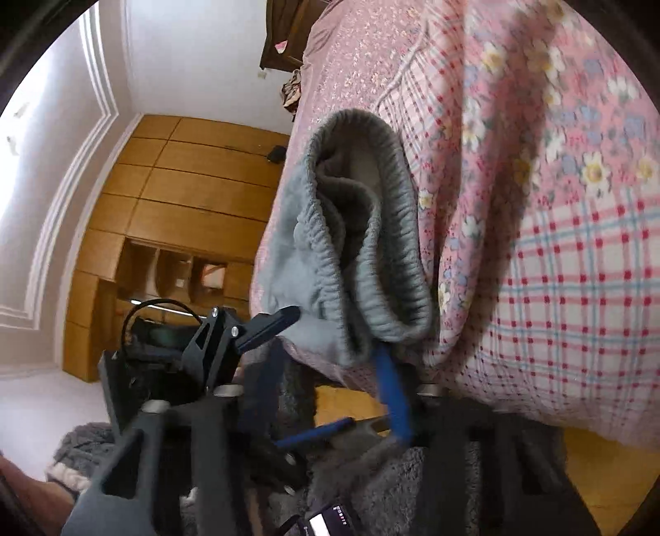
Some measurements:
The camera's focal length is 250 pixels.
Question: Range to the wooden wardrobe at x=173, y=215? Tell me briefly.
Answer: Approximately 1.9 m.

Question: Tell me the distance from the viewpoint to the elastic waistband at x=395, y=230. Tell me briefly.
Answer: Somewhere near 0.1 m.

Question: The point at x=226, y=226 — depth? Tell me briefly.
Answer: 2.1 m, roughly.

